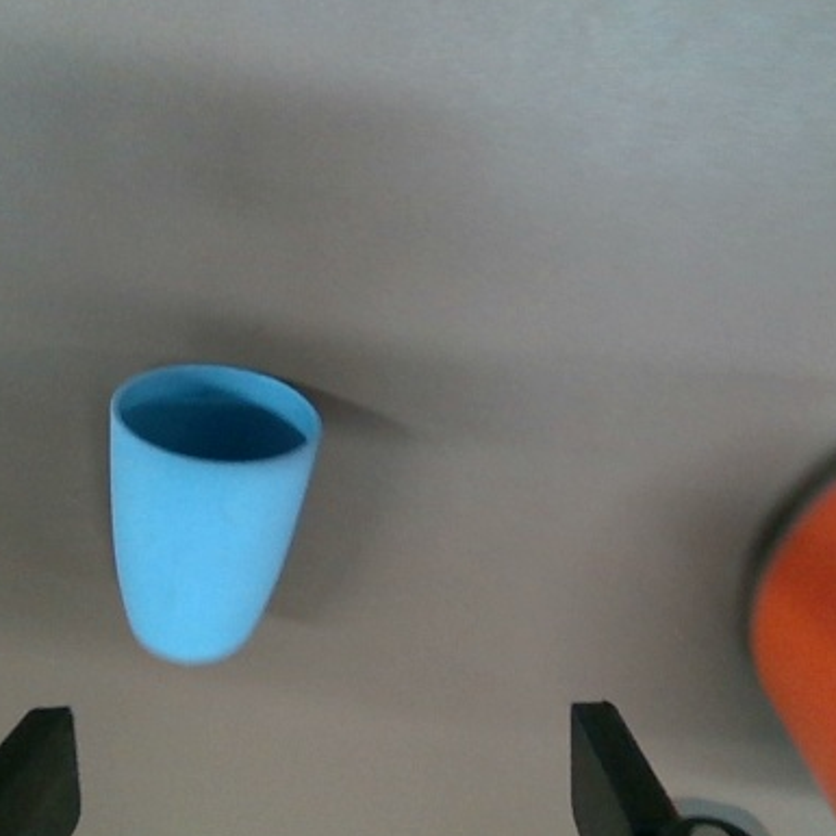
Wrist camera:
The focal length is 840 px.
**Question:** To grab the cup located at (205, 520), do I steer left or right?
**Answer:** left

